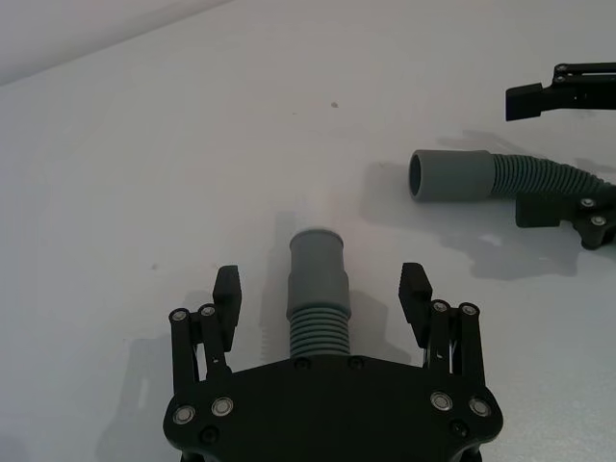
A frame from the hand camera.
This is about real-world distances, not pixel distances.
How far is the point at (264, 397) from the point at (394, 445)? about 1.3 inches
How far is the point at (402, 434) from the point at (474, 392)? about 0.9 inches
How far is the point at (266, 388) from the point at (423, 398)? about 1.6 inches
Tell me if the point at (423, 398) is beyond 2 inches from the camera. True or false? true
